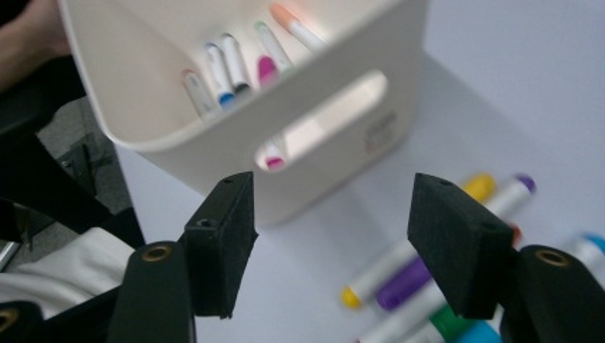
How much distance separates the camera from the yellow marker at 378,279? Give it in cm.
20.9 centimeters from the camera.

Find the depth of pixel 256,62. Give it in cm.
About 33.3 centimeters from the camera.

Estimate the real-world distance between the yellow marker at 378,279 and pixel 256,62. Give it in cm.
Estimated: 24.9 centimeters.

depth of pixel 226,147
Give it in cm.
About 14.1 centimeters.

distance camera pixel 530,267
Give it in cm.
It's roughly 6.2 centimeters from the lens.

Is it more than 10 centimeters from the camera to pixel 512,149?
Yes

